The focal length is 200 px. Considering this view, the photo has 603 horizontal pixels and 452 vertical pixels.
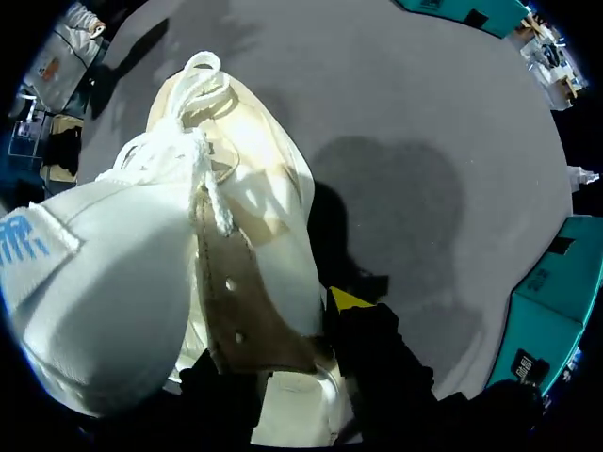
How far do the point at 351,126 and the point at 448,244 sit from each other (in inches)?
5.20

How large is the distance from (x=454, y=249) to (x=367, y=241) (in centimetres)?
8.7

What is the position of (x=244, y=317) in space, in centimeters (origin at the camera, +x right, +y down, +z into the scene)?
(-2.2, 3.6, 6.2)

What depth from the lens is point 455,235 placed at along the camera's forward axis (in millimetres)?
142

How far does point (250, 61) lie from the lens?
0.496 feet

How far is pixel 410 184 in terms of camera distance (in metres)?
0.144

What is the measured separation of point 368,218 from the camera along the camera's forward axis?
0.148 metres

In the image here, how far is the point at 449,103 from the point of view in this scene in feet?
0.449

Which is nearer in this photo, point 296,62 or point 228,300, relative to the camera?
point 228,300

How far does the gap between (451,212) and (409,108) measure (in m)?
0.099

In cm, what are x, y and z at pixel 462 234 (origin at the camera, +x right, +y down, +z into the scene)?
(14.3, 1.6, 14.1)

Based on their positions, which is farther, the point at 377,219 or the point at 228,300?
the point at 377,219

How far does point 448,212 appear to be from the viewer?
0.142 metres

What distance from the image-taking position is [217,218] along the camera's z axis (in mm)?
70

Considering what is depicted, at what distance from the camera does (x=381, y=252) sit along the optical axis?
14.8 centimetres

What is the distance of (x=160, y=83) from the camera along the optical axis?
0.523ft

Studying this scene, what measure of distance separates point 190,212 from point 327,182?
0.103 meters

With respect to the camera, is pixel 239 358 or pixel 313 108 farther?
pixel 313 108

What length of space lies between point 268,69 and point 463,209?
0.735 feet

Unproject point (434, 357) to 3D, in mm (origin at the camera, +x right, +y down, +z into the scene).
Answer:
(144, 157, 145)

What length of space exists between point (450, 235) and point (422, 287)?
0.171 ft
